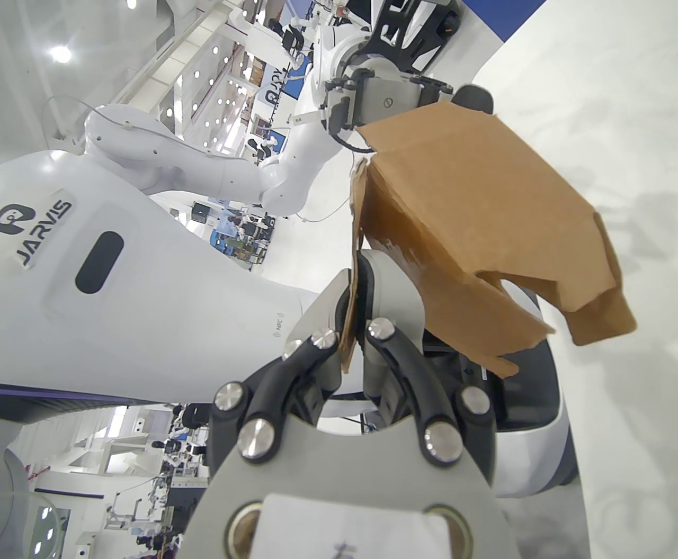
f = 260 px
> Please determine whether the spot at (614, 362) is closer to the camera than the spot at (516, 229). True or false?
false
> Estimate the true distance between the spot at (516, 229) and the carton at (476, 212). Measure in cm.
1.7 cm
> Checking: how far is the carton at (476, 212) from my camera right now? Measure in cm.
10.4 cm
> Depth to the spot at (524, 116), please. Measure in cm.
39.7 cm
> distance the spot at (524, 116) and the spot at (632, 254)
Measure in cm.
27.5 cm
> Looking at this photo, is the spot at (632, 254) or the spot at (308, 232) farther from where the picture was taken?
the spot at (308, 232)
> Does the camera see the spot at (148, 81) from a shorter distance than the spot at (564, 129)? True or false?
false
